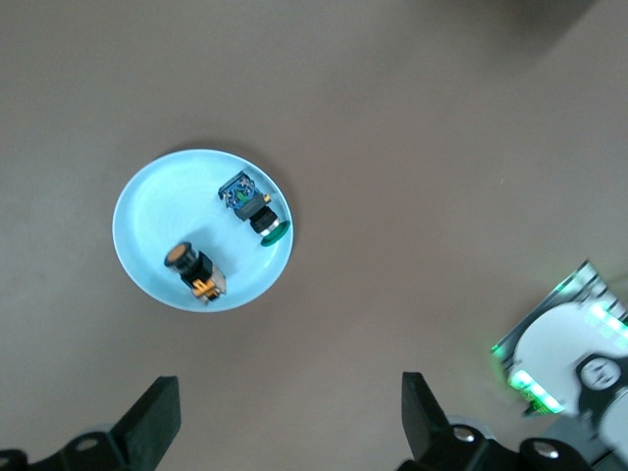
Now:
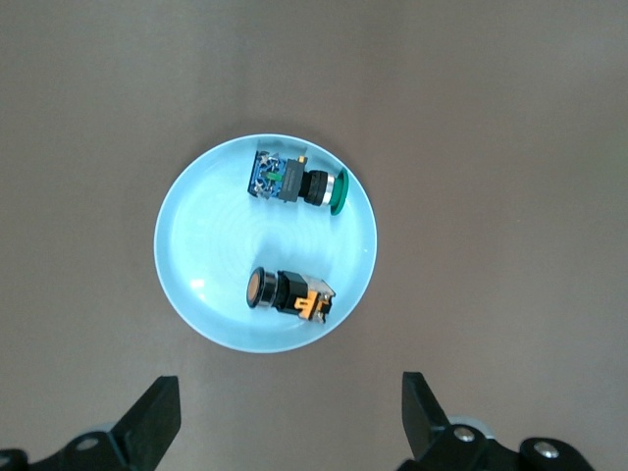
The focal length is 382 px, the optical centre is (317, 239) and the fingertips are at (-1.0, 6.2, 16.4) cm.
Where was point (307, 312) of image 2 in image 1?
[199, 292]
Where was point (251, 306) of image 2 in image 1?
[166, 264]
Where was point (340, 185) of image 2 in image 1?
[280, 231]
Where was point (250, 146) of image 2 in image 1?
[240, 164]
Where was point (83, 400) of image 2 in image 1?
out of view
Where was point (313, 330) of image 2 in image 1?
[194, 303]
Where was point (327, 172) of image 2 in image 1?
[277, 216]
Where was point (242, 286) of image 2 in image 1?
[169, 245]
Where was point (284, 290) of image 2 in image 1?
[194, 269]
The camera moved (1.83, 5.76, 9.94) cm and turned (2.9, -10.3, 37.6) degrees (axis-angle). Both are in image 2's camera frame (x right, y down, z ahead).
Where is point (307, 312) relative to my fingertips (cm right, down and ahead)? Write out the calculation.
In image 1: (199, 292)
Lens distortion: small
Corrected for the turn = (199, 292) rotated by (-2.9, 10.3, -37.6) degrees = (327, 348)
Parallax in y = 348 - 312 = 36 px
Pixels from centre = 348 - 239 = 109 px
Depth = (focal length * move down - pixels from centre * move ahead) / parallax = (382 * 5.76 - 109 * 9.94) / 36 = (2200.32 - 1083.46) / 36 = 1116.86 / 36 = 31.0 cm
Right of the camera = (x - centre x) * depth / focal length = (307 - 317) * 31.0 / 382 = -0.8 cm
Down from the camera = (y - centre y) * depth / focal length = (312 - 239) * 31.0 / 382 = 5.9 cm
From the fingertips = (right, down, depth) - fingertips = (-0.8, 5.9, 31.0) - (-1.0, 6.2, 16.4) = (0.2, -0.3, 14.6) cm
Would closing now pinch that exact spot? no
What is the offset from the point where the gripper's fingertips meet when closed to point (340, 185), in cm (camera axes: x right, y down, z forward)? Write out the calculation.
In image 1: (280, 231)
Lens distortion: small
Corrected for the turn = (280, 231) rotated by (-2.9, 10.3, -37.6) degrees = (353, 251)
Parallax in y = 251 - 185 = 66 px
Pixels from centre = 251 - 239 = 12 px
Depth = (focal length * move down - pixels from centre * move ahead) / parallax = (382 * 5.76 - 12 * 9.94) / 66 = (2200.32 - 119.28) / 66 = 2081.04 / 66 = 31.5 cm
Right of the camera = (x - centre x) * depth / focal length = (340 - 317) * 31.5 / 382 = 1.9 cm
Down from the camera = (y - centre y) * depth / focal length = (185 - 239) * 31.5 / 382 = -4.5 cm
From the fingertips = (right, down, depth) - fingertips = (1.9, -4.5, 31.5) - (-1.0, 6.2, 16.4) = (2.9, -10.7, 15.1) cm
Would closing now pinch that exact spot? no
